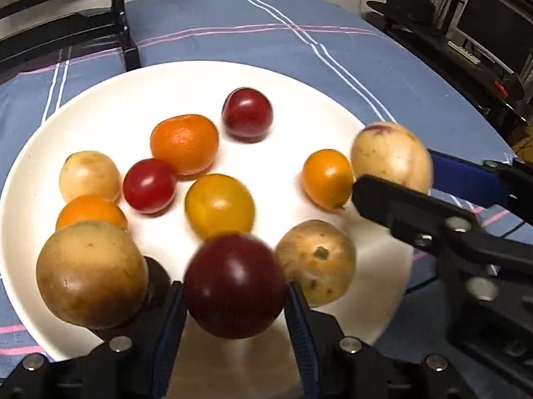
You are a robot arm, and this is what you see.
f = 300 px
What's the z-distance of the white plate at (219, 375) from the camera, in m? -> 0.12 metres
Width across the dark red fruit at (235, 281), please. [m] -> 0.04 metres
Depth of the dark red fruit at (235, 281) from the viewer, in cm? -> 10 centimetres
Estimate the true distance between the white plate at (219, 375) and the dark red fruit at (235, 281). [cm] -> 5 centimetres
